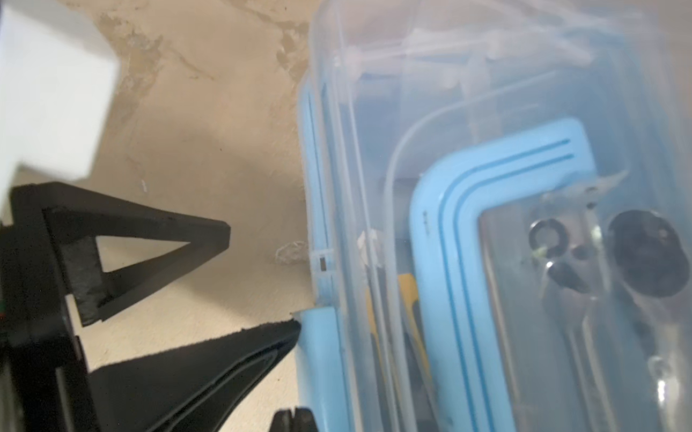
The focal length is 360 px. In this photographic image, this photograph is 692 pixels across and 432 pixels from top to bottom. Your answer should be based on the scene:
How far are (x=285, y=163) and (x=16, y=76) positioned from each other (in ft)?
0.630

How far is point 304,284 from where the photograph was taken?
0.228 metres

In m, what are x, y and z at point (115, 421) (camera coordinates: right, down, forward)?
(-0.056, 0.046, 0.078)

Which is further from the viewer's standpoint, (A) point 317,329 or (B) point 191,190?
(B) point 191,190

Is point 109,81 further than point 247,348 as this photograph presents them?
No

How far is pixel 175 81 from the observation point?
0.261 metres

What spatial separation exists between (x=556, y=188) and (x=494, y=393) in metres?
0.058

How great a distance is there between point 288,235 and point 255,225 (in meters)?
0.023

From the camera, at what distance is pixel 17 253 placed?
10.2 centimetres

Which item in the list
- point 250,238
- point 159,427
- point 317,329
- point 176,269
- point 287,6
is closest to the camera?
point 159,427

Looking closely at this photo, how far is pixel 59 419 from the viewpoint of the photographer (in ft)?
0.286

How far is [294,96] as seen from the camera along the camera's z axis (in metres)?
0.260

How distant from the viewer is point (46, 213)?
0.393 feet

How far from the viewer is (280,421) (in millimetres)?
85

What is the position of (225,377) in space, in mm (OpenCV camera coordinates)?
(-39, 49, 111)

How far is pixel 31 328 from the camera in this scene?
87 millimetres

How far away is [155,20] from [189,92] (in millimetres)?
70
